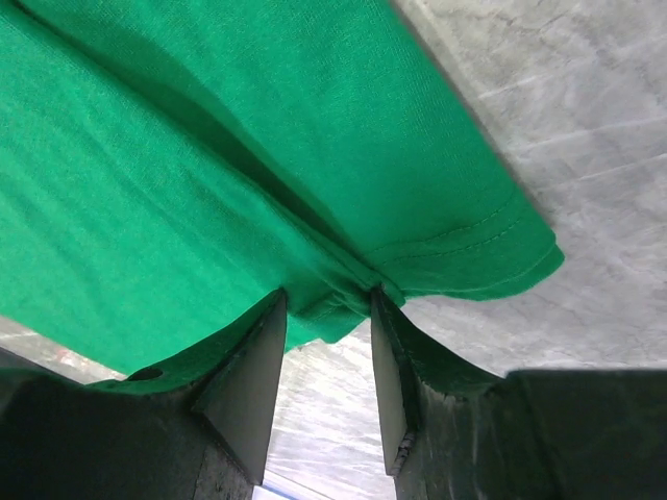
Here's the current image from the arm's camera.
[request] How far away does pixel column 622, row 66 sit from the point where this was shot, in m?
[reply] 0.082m
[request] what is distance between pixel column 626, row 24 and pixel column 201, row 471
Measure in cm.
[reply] 11.1cm
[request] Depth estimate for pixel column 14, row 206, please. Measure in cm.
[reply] 17.3cm
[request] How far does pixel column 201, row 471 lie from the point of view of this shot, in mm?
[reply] 68mm
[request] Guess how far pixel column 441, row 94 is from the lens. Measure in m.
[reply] 0.094m
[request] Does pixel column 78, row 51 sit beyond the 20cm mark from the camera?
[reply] No
